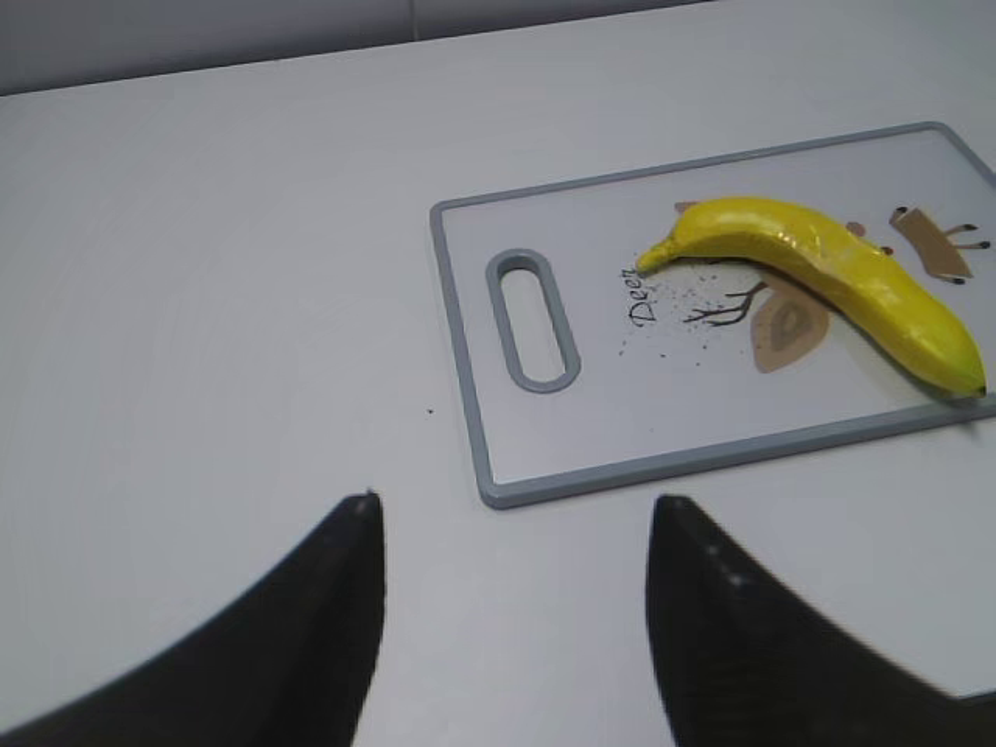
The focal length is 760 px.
(1) what's the side-to-side gap from the fingers to the grey-rimmed board located at (467, 374)
Measure in centimetres. Tell me briefly.
Solution: About 2.3 cm left, I think.
(2) What's the approach distance from the fingertips to the grey-rimmed board located at (467, 374), in centimetres? Tell me briefly.
Solution: 29.0 cm forward.
